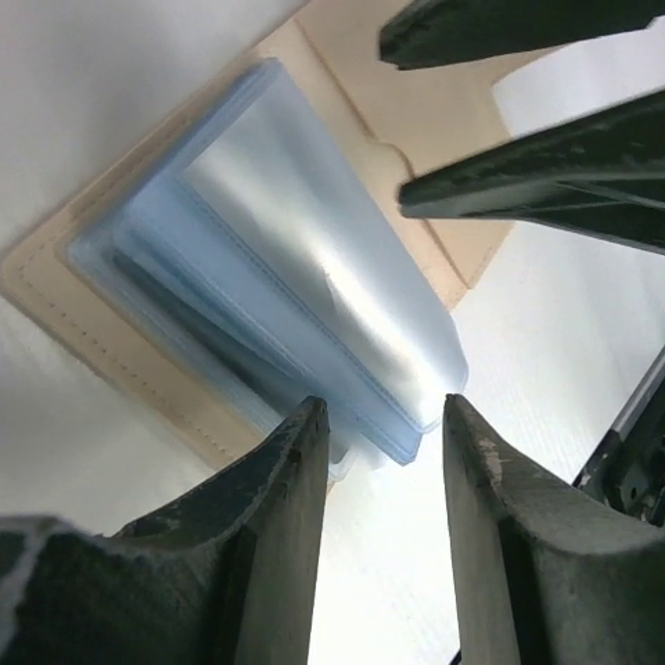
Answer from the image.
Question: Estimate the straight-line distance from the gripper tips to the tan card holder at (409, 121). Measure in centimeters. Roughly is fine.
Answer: 10 cm

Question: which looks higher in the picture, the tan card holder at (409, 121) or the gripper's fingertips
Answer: the tan card holder at (409, 121)

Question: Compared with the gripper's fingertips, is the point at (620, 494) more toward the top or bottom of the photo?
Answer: bottom

